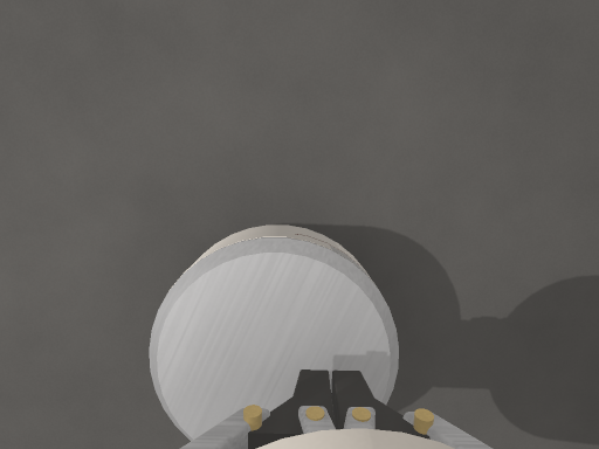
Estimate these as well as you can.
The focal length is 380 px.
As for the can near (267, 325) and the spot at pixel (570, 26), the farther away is the spot at pixel (570, 26).
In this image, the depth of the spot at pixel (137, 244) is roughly 15.3 centimeters.
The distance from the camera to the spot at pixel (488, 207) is 15.3 centimeters.
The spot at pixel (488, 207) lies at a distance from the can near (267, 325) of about 10.1 centimeters.
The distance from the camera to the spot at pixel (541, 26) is 14.3 centimeters.
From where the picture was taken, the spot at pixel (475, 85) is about 14.6 centimeters away.
